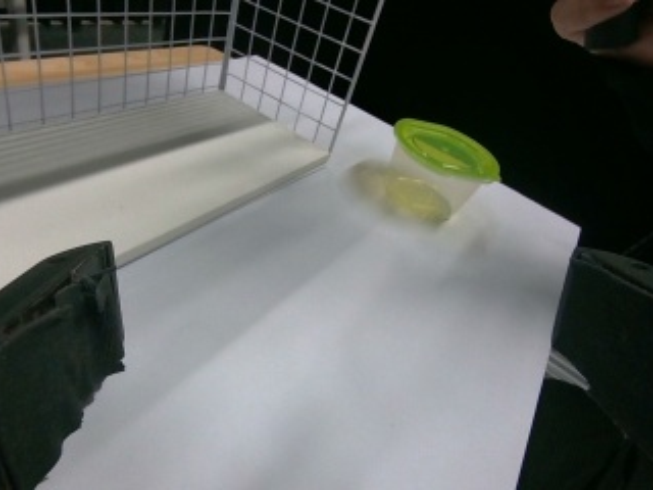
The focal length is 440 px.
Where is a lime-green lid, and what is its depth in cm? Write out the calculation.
Position in the image: (435, 145)
Endpoints: (394, 133), (498, 168)
Span in pixels = √((498 - 394)² + (168 - 133)²) = 110 px
Physical span ≈ 10.2 cm
Distance = focal length · physical span / span in pixels = 440 · 10.2 / 110 = 40.8 cm
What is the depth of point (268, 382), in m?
0.24
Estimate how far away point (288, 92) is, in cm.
58.3
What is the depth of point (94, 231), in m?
0.28
